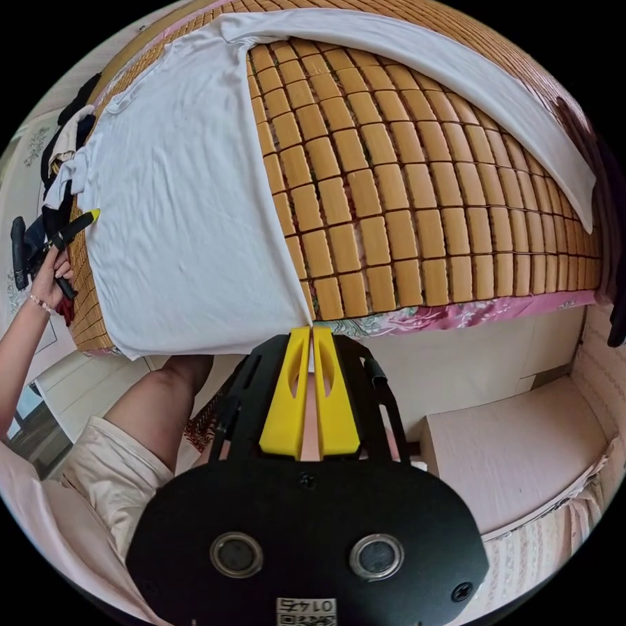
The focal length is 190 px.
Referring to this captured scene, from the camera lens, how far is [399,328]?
218mm

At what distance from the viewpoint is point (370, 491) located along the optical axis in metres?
0.04

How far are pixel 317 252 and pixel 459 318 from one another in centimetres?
18.3

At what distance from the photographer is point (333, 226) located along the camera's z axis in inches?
7.02

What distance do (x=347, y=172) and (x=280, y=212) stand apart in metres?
0.08

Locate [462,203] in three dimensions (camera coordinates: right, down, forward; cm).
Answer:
(14.4, -10.8, 13.9)

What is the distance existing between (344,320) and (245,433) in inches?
6.80

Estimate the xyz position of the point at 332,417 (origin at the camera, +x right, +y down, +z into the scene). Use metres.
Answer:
(0.007, 0.038, 0.064)

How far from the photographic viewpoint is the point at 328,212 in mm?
175

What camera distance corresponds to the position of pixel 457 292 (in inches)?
6.55

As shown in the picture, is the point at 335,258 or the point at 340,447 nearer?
the point at 340,447

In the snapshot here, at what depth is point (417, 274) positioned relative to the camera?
173mm

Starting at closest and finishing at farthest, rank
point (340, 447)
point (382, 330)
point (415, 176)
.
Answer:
point (340, 447), point (415, 176), point (382, 330)

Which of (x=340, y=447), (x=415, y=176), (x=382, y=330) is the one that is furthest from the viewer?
(x=382, y=330)

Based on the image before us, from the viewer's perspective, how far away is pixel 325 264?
0.19 meters

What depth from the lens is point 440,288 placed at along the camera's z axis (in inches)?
6.73

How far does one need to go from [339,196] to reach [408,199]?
0.07 meters

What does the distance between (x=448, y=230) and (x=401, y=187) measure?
6.0 cm

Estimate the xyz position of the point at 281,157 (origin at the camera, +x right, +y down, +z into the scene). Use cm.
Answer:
(-3.1, -16.1, 16.4)

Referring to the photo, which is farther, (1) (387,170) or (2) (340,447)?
(1) (387,170)

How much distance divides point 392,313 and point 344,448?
0.17 m

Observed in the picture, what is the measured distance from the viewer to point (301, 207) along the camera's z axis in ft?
0.58
